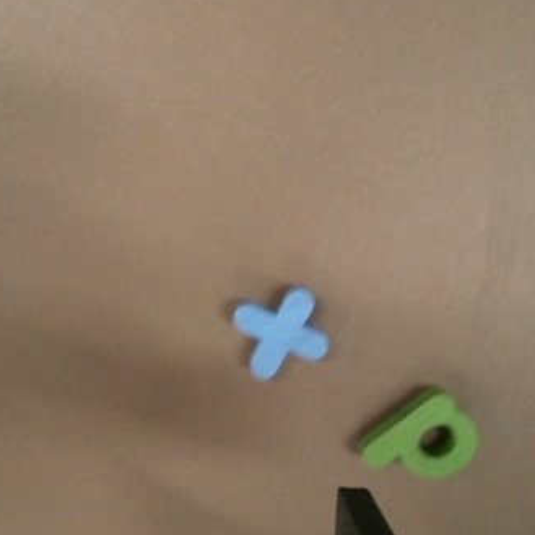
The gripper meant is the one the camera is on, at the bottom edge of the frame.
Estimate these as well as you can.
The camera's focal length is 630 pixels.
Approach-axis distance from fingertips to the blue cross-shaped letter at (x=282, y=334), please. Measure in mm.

31 mm.

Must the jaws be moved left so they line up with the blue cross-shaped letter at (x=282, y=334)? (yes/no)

No.

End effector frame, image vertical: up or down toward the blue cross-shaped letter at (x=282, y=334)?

Up.

